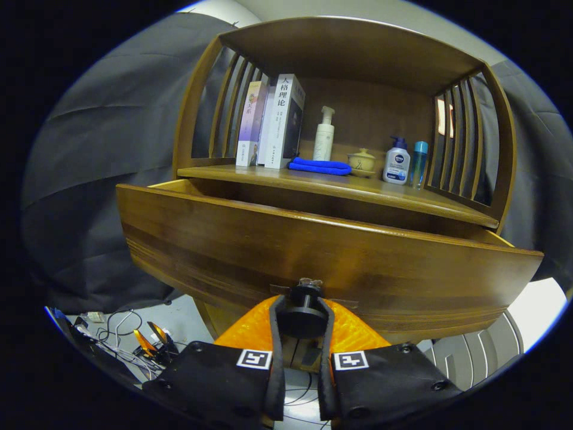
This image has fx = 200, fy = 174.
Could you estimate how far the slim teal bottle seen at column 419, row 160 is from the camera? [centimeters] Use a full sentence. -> Along the camera's viewing axis, the slim teal bottle seen at column 419, row 160 is 39.0 cm out.
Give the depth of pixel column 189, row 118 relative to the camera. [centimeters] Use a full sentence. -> The depth of pixel column 189, row 118 is 27.3 cm.
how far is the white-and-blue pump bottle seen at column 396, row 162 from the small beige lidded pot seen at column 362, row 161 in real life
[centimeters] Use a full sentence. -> Between the small beige lidded pot seen at column 362, row 161 and the white-and-blue pump bottle seen at column 396, row 162, the distance is 8.7 cm.
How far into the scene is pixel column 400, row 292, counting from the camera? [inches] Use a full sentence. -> From the lens, pixel column 400, row 292 is about 4.7 in away.
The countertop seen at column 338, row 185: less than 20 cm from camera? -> no
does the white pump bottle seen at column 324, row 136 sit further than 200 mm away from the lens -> yes
